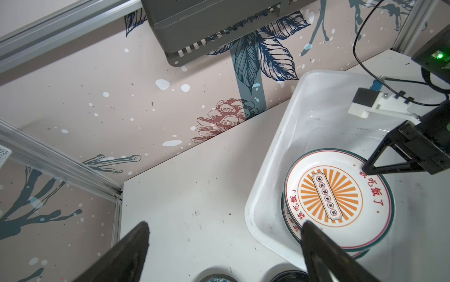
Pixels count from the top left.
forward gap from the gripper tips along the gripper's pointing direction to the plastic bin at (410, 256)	10.3cm
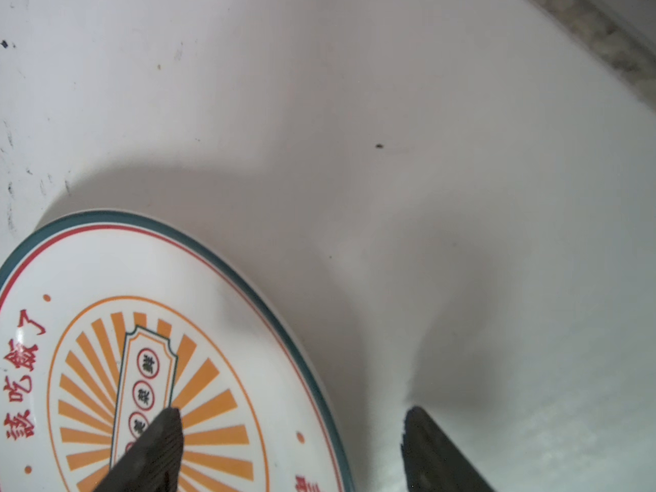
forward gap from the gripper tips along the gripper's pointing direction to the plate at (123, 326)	4.5cm
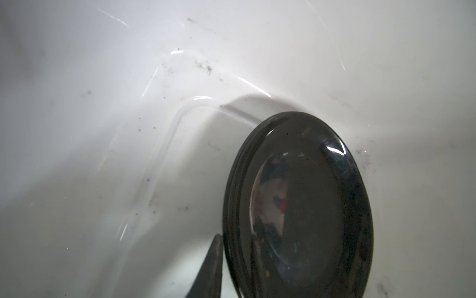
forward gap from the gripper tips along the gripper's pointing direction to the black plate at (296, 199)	4.2cm
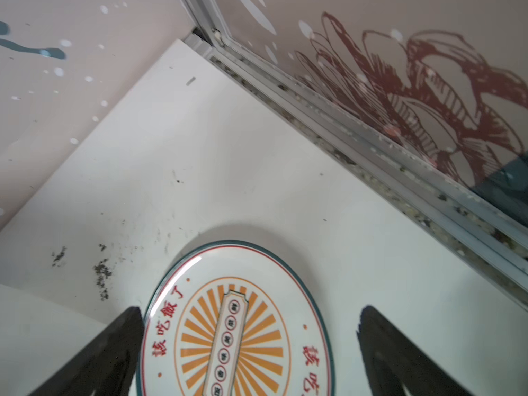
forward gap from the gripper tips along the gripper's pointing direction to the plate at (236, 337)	7.0cm
